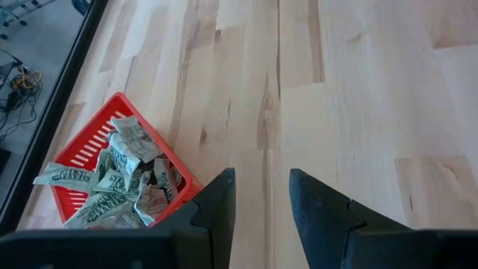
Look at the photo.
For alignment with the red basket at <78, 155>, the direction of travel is left.
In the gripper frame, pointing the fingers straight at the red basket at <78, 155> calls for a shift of 18.6 centimetres to the left and 5.3 centimetres down.
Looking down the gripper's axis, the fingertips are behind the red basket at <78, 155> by 13.9 centimetres.
